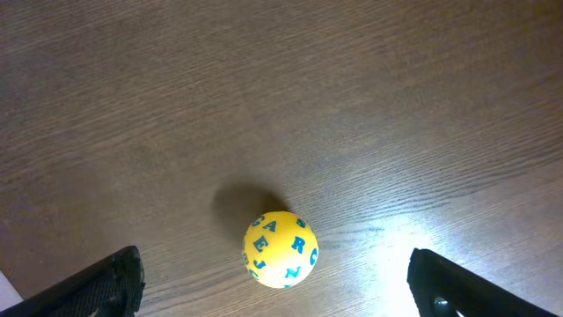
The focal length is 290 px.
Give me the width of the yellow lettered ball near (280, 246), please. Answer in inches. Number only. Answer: 2.5
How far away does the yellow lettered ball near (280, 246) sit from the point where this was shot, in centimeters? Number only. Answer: 22.8
